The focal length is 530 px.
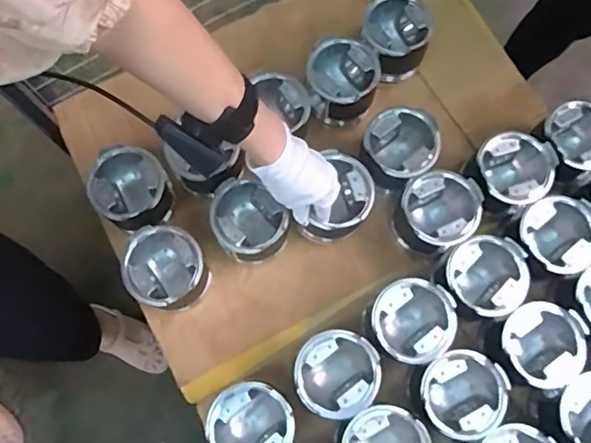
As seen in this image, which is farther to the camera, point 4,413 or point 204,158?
point 4,413

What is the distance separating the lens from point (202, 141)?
50.4 centimetres

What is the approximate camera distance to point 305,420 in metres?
0.697

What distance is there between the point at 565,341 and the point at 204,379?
46.2 cm

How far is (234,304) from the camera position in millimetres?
733

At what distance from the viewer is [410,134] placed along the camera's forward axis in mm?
744

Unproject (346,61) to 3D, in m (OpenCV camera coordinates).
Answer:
(0.071, -0.224, 0.747)

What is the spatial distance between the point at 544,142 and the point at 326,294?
1.144 feet

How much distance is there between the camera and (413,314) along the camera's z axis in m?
0.696

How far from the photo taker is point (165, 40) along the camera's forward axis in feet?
1.334

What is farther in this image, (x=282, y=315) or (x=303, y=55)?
(x=303, y=55)

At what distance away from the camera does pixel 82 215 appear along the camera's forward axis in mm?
1402

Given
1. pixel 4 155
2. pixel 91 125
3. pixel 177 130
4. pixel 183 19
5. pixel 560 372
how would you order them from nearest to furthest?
pixel 183 19, pixel 177 130, pixel 560 372, pixel 91 125, pixel 4 155

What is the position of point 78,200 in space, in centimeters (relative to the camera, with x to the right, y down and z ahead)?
(-57.8, -5.7, 140.8)

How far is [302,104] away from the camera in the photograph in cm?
71.7

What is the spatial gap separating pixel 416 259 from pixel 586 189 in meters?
0.238

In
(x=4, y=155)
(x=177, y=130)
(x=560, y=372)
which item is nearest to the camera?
(x=177, y=130)

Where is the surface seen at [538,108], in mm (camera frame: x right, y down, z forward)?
(371, -172, 816)

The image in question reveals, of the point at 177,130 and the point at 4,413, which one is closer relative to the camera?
the point at 177,130

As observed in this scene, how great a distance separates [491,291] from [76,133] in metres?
0.636

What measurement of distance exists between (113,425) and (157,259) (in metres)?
0.685

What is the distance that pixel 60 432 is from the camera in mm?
1201

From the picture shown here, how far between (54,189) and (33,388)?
1.663ft
